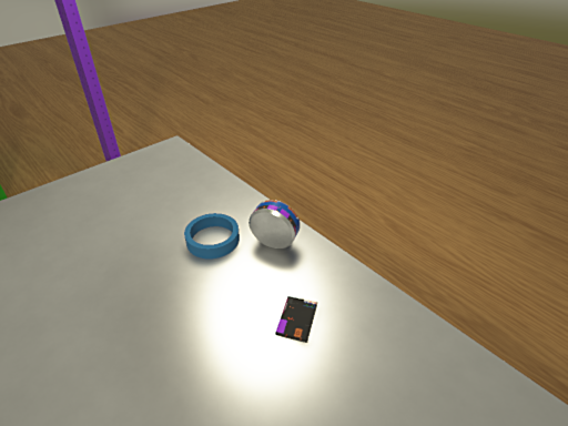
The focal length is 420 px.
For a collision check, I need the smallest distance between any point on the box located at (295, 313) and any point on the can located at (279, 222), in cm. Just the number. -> 10.0
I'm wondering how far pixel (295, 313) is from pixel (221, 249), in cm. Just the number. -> 17.7
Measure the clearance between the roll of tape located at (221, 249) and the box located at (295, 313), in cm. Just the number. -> 14.2
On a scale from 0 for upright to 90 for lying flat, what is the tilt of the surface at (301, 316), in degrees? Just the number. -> 90
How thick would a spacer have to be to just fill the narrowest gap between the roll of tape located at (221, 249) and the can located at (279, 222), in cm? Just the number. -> 2.2
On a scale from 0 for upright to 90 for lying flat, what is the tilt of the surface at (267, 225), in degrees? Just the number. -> 0
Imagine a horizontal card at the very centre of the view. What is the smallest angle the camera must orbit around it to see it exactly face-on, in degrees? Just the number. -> 51
